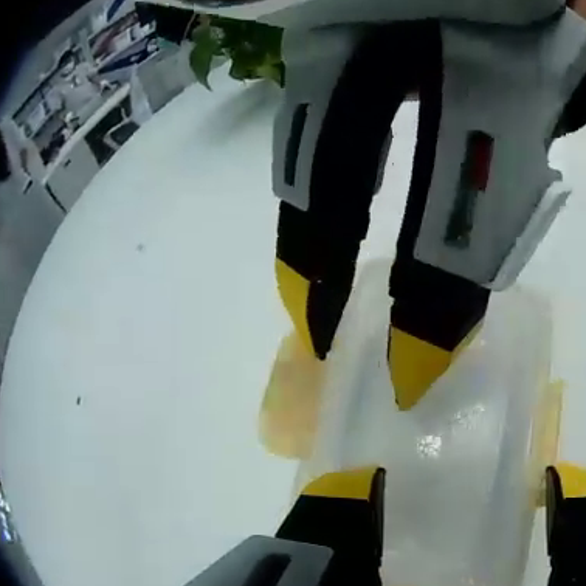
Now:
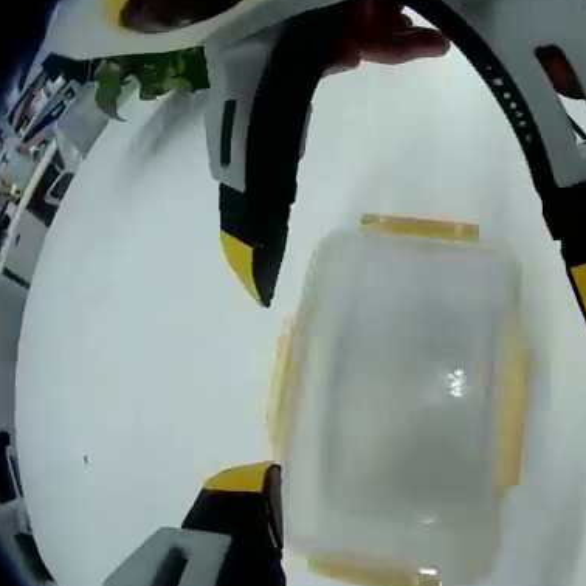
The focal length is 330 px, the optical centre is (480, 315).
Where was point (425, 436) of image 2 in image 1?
[457, 478]
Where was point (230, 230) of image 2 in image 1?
moved
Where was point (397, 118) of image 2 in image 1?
hidden
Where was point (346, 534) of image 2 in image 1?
hidden
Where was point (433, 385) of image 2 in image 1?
[475, 432]
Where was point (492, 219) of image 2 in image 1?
[554, 291]
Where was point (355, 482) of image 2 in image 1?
hidden
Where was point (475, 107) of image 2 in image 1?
hidden
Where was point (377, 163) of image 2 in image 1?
hidden
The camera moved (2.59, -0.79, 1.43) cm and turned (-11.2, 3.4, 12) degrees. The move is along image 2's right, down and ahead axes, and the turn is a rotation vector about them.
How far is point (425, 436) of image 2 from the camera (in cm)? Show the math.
Match in image 1: (457, 478)
Lens distortion: too large to triangulate
Depth ~ 19.5 cm
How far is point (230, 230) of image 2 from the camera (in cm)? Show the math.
Match in image 1: it moved, so can't triangulate
Depth ~ 9.7 cm
